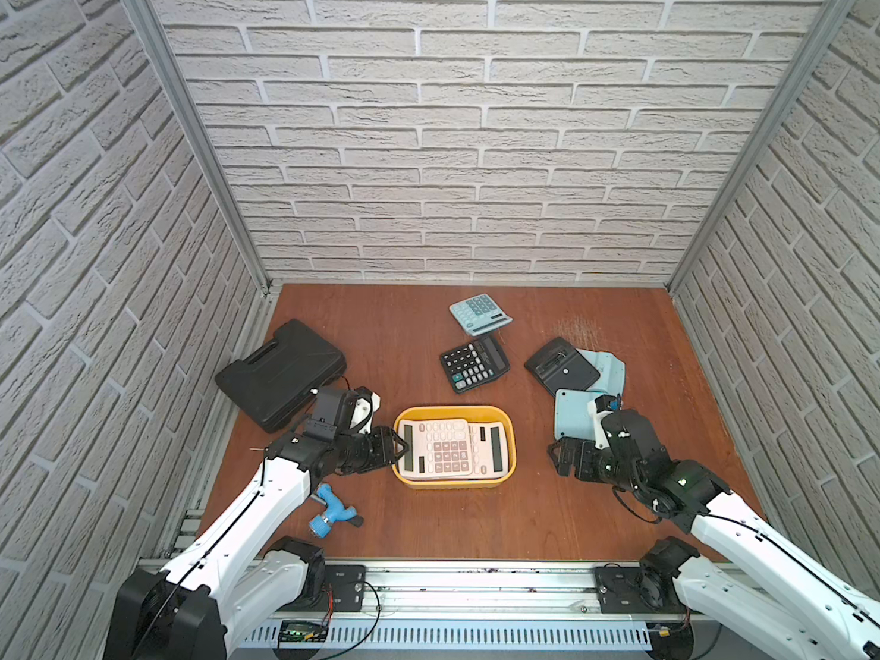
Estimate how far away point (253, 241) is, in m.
1.155
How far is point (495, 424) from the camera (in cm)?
91.6
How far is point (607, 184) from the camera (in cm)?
103.0
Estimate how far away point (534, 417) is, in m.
0.971
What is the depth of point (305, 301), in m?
1.196
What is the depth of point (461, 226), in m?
1.124
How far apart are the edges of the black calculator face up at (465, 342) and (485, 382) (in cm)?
11.4
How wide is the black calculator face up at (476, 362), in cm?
14.6
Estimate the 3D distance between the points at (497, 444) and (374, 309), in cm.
50.5
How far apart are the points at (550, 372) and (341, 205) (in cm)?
65.4
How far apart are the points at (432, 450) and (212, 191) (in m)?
0.777
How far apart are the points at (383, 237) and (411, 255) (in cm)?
9.3
